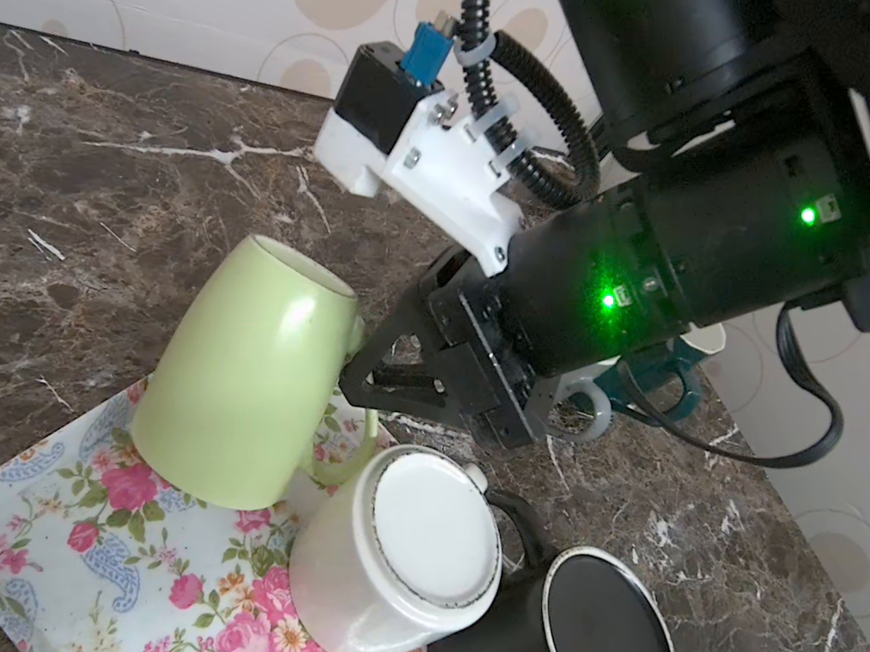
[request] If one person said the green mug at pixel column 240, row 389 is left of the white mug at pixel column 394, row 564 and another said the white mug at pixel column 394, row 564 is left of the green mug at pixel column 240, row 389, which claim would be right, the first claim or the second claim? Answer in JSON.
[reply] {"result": "the first claim"}
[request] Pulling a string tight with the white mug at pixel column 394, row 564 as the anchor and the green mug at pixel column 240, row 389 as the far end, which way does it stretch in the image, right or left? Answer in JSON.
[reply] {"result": "left"}
